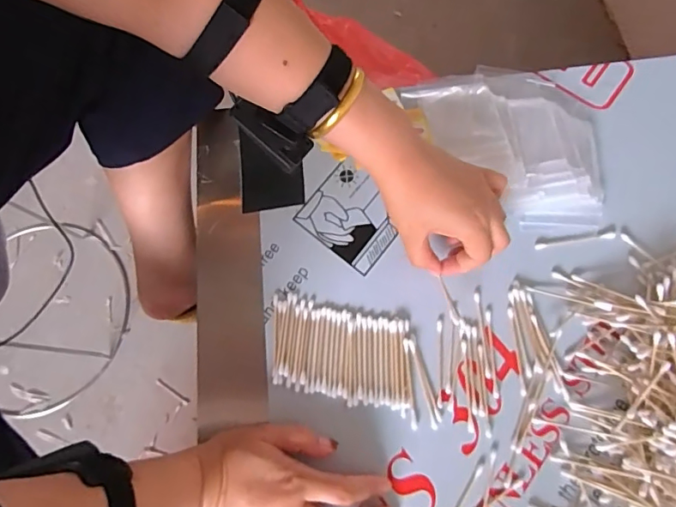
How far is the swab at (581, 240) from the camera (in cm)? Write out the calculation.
Edge pixels: (534, 245), (616, 233)
Real size ~ 7.6 cm
Size in pixels = sqrt((616 - 534)**2 + (245 - 233)**2) = 83 px
Focal length ~ 490 px
Depth = focal length * real size / size in pixels = 490 * 7.6 / 83 = 44.9 cm
